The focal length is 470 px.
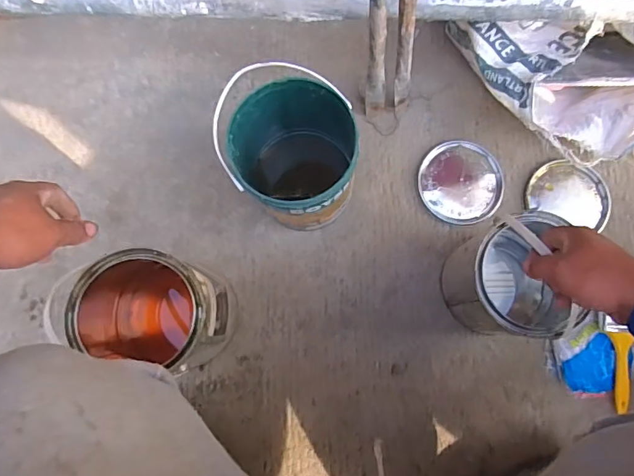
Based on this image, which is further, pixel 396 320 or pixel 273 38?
pixel 273 38

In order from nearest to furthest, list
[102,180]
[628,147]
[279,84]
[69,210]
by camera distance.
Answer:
1. [69,210]
2. [279,84]
3. [628,147]
4. [102,180]

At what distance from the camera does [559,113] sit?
79.0cm

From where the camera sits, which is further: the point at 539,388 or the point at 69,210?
the point at 539,388

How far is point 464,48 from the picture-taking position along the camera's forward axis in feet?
2.580

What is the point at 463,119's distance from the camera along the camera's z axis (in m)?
0.813

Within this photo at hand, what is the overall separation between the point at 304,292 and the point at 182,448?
0.416 metres

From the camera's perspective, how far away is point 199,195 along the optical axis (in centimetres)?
83.1

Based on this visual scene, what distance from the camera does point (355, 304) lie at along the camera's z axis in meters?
0.776

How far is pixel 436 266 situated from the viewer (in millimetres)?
776

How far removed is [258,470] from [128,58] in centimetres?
73.1

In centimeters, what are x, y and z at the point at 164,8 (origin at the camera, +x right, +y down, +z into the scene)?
(-20.2, -30.8, 65.5)

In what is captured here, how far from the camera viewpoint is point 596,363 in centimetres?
72.1

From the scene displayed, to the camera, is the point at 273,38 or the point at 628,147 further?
the point at 273,38

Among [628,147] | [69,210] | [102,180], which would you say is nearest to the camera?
[69,210]

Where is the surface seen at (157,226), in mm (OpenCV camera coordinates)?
(-263, -19, 817)

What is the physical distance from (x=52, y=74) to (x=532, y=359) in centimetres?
95.8

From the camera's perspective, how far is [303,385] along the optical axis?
29.98 inches

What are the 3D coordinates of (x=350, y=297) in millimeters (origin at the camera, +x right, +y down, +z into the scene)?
(59, 99, 778)

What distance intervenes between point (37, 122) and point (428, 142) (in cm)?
67.0

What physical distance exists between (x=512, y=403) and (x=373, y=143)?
0.496 metres

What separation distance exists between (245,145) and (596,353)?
0.643m

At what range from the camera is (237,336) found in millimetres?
773
